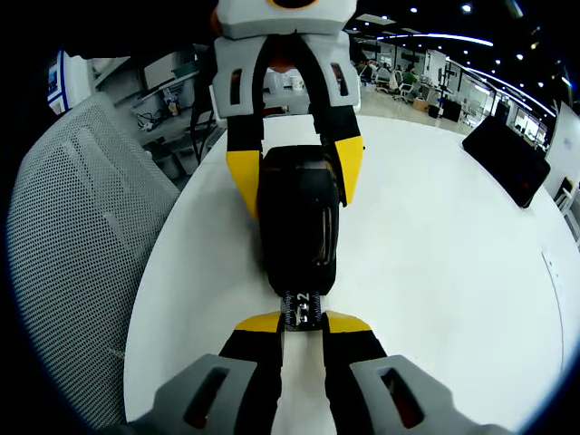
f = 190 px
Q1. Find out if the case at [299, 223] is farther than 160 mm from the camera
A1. No.

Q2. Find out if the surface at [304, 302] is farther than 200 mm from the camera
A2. No.

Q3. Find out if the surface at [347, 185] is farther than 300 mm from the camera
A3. No.

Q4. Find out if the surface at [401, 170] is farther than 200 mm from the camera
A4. Yes.

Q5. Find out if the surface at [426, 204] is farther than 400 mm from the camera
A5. No.

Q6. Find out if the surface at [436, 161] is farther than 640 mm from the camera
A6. No.

